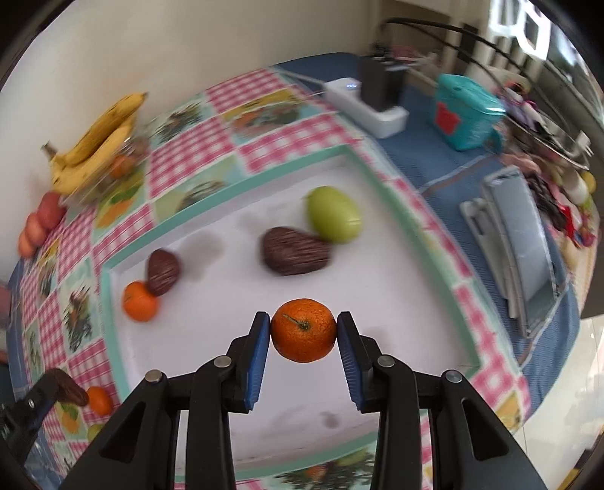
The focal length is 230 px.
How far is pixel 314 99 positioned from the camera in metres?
0.270

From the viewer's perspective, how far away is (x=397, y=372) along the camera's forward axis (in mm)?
67

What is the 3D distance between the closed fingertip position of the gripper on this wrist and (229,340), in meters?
0.076

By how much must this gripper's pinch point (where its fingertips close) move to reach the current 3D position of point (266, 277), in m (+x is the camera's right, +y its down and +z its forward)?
(-0.029, -0.022, 0.057)

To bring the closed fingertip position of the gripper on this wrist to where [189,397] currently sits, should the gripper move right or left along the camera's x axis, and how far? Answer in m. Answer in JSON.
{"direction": "left", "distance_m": 0.039}

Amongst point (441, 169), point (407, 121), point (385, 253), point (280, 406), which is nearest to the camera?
point (280, 406)

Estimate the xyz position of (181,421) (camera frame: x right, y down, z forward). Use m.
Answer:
(-0.104, 0.142, 0.145)

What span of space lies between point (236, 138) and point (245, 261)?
0.515 ft

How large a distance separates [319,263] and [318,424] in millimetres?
125

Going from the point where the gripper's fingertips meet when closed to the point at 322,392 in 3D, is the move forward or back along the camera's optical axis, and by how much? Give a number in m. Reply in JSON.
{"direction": "forward", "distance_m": 0.022}

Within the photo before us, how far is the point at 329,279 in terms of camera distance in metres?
0.180

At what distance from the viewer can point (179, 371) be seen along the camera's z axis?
164mm

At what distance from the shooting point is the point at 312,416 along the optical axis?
145mm

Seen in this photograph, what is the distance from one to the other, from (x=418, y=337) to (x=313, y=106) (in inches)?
11.27

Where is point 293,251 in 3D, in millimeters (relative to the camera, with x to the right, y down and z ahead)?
(-5, -6, 162)

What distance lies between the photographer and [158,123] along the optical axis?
30.5 centimetres

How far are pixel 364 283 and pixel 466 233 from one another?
0.121 metres

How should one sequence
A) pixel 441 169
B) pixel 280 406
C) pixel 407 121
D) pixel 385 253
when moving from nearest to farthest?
pixel 280 406
pixel 385 253
pixel 441 169
pixel 407 121

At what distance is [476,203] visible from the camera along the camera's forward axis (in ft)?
0.583

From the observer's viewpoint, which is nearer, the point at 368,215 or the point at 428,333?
the point at 428,333

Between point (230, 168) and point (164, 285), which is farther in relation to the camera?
point (230, 168)

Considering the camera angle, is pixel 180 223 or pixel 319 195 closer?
pixel 319 195

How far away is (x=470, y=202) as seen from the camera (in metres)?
0.189

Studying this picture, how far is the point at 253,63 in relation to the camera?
319 millimetres

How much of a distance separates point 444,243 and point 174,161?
12.56 inches

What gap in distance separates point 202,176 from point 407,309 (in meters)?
0.240

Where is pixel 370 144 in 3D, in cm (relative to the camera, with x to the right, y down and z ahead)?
(7.5, -12.5, 22.2)
